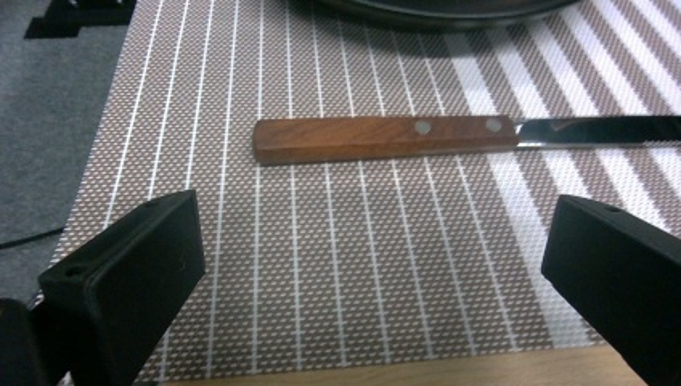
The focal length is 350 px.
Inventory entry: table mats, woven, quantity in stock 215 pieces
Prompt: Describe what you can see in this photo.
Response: A utensil with a brown wooden handle and a shiny metal blade lies across a woven, striped mat. The edge of a dark, rounded object shows at the top, and two black gripper fingers come in from the lower left and right. A strip of light wood is visible along the bottom, with a grey floor at the upper left.

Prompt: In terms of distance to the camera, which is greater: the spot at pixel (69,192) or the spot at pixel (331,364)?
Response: the spot at pixel (69,192)

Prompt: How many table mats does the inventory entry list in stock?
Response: The entry lists 215 pieces in stock.

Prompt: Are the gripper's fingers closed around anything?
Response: No, they're open and empty.

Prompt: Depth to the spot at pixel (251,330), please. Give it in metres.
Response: 0.104 m

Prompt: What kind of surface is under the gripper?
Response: A woven mat with light stripes.

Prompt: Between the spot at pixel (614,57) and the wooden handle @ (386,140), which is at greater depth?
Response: the spot at pixel (614,57)

